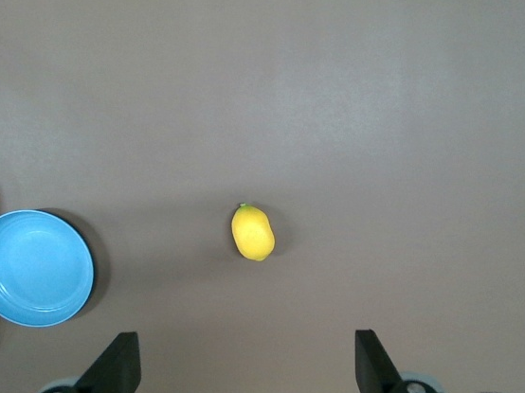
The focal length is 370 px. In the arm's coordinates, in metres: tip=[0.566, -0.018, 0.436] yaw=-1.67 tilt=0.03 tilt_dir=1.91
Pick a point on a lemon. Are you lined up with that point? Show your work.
Lemon: pixel (252, 231)
Where the gripper would land: (270, 203)
Offset right in the image: about -0.027 m
Offset up in the image: about -0.034 m
Image right, in the arm's axes = (cos(yaw), sin(yaw)) = (cos(-1.67), sin(-1.67)) = (-0.099, -0.995)
Image up, in the arm's axes = (-sin(yaw), cos(yaw)) = (0.995, -0.099)
Move = offset right * image right + offset up * image up = -0.027 * (-0.099, -0.995) + (-0.034) * (0.995, -0.099) = (-0.031, 0.030) m
Goal = tip + move = (0.566, -0.018) + (-0.031, 0.030) = (0.535, 0.012) m
Distance to move = sqrt((-0.031)^2 + 0.030^2) = 0.043 m
Lined up (within 0.02 m)? 0.043 >= 0.02, so no
